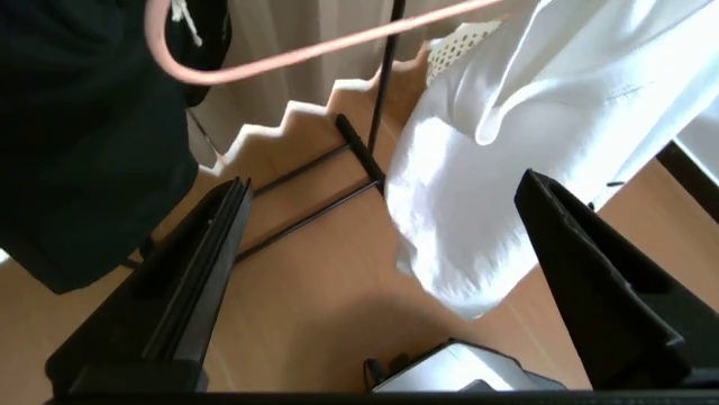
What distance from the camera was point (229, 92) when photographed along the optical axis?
108.7 cm

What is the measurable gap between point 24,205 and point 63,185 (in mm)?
35

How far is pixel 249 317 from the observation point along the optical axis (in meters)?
1.079

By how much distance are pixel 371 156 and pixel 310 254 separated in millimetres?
388

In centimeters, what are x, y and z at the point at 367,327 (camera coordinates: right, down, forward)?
(3.2, 36.5, 107.3)

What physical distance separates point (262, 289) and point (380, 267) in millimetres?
366

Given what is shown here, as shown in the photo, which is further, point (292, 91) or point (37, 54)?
point (292, 91)

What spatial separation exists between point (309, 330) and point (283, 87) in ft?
2.527

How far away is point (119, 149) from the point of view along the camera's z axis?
0.405 m

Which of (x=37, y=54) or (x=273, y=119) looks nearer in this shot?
(x=37, y=54)

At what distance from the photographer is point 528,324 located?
3.524ft

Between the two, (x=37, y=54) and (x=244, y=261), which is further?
(x=244, y=261)

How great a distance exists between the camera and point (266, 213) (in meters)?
1.195

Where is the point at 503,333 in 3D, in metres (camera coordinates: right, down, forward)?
(0.427, 0.379, 1.063)

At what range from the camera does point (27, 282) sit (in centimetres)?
110.8

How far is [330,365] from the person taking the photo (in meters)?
1.031

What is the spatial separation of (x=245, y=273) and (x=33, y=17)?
36.56 inches

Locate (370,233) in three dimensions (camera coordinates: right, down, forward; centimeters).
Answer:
(4.2, 9.8, 118.7)

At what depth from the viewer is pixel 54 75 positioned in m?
0.299

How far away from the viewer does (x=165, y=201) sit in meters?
0.511

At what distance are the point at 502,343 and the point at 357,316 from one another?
0.424 m
